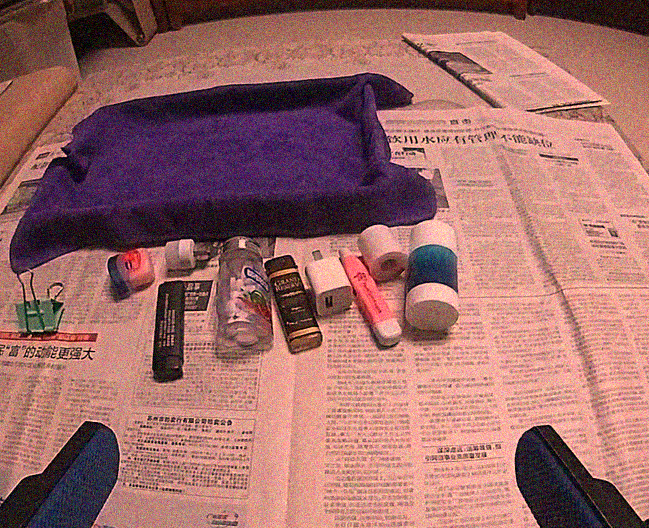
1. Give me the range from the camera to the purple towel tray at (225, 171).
It's roughly 44.5 cm from the lens.
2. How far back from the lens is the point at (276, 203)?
It's about 36.6 cm away.
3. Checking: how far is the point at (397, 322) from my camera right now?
Roughly 31.0 cm.
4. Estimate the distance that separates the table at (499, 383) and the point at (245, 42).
It's about 189.6 cm.
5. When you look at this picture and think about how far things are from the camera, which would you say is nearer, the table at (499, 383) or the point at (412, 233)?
Closer: the table at (499, 383)
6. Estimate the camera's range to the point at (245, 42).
Estimated at 181.6 cm.
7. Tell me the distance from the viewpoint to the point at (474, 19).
The depth is 193.4 cm.
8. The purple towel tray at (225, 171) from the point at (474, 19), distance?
Straight line: 201.1 cm.
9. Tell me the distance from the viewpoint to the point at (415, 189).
The camera is 38.7 cm from the point at (415, 189).
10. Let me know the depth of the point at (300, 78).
Roughly 59.4 cm from the viewpoint.
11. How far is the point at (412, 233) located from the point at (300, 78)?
Straight line: 35.1 cm.
